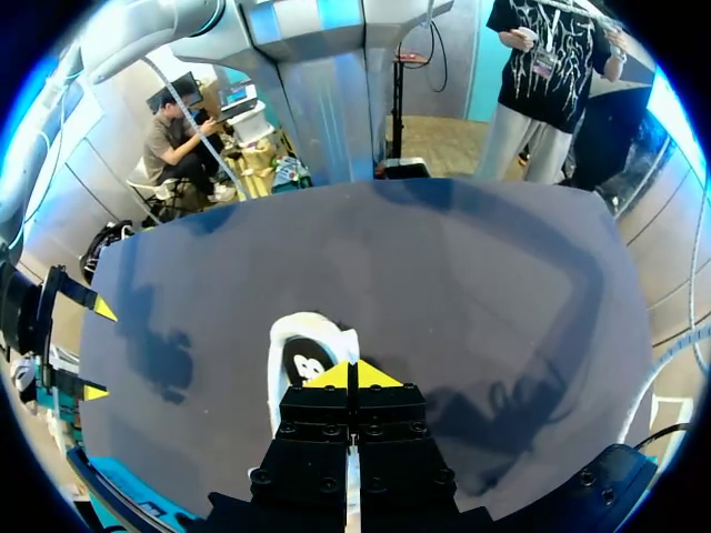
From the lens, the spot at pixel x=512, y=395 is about 0.233m away.
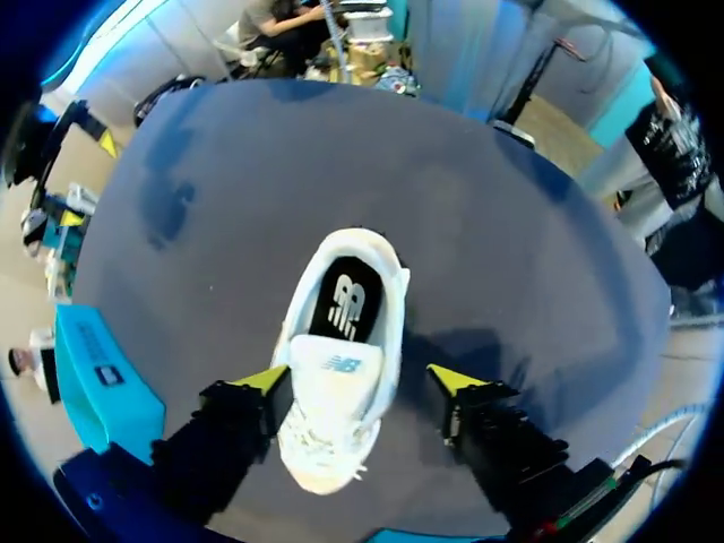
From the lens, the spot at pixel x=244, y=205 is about 0.295m away.
